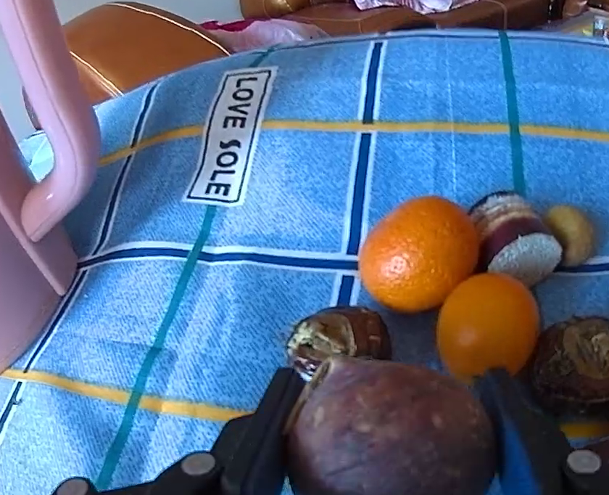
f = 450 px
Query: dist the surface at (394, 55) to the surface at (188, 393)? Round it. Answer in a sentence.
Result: As the crow flies, the surface at (394, 55) to the surface at (188, 393) is 21 centimeters.
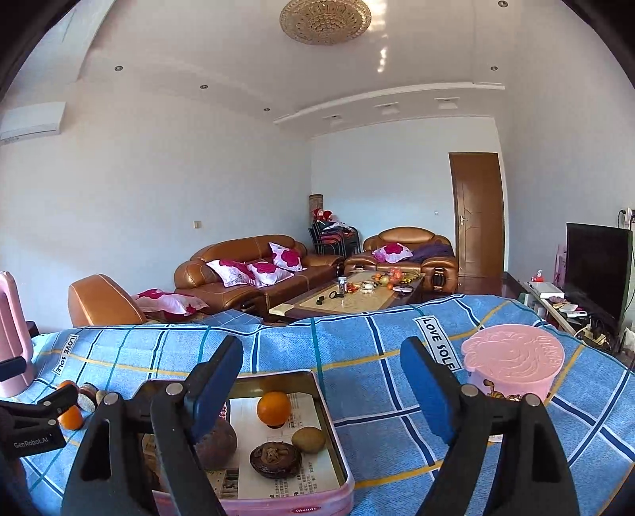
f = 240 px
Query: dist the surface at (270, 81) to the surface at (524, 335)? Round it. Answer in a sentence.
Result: As the crow flies, the surface at (270, 81) to the surface at (524, 335) is 343 centimeters.
